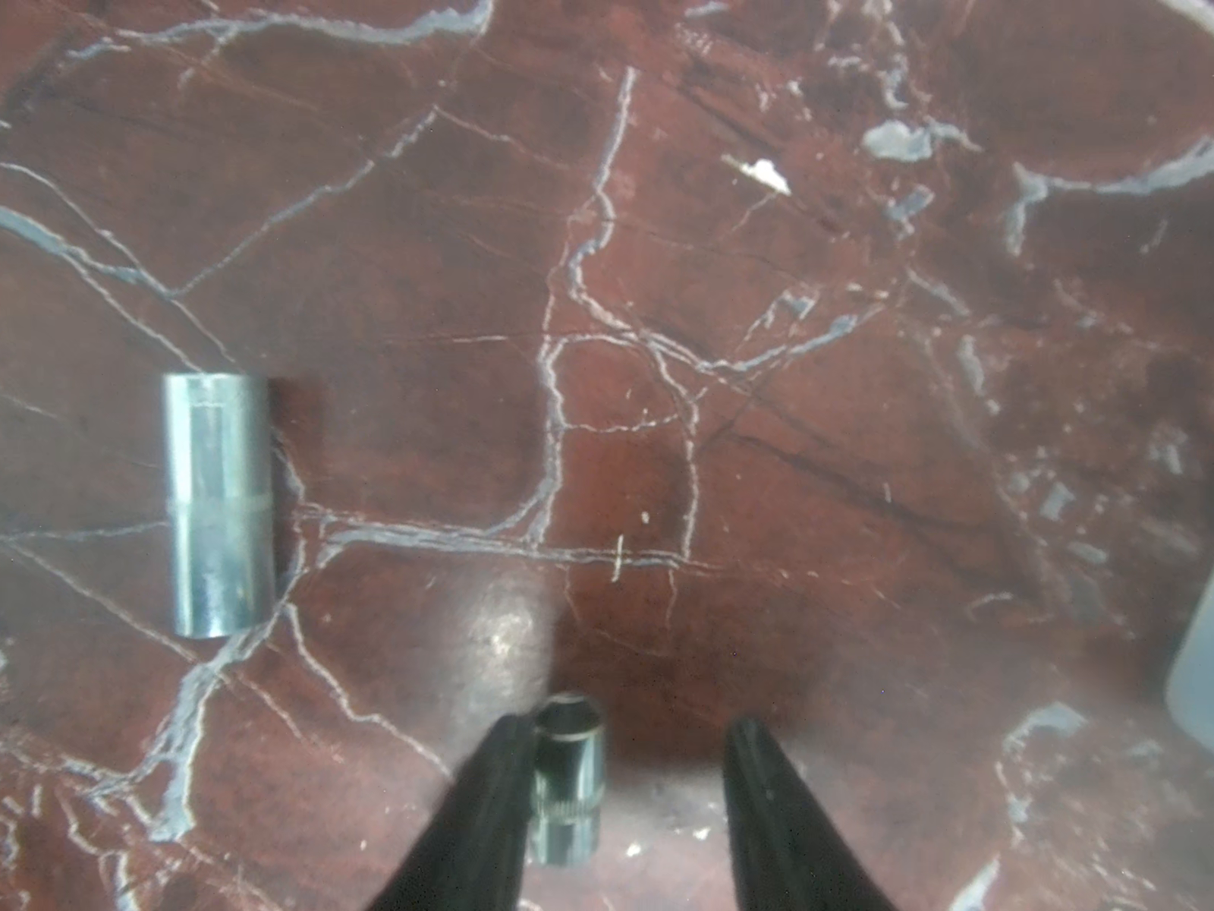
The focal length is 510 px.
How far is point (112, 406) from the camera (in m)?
0.11
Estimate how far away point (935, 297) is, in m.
0.10
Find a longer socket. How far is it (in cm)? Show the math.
Location: (218, 505)
Endpoints: (215, 373), (226, 636)
Span in pixels = √((226 - 215)² + (636 - 373)²) = 263 px
True span ≈ 4.8 cm
Depth = focal length × true span / span in pixels = 510 × 4.8 / 263 = 9.3 cm
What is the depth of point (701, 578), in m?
0.11
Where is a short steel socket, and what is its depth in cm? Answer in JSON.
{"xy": [567, 789], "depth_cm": 10.5}
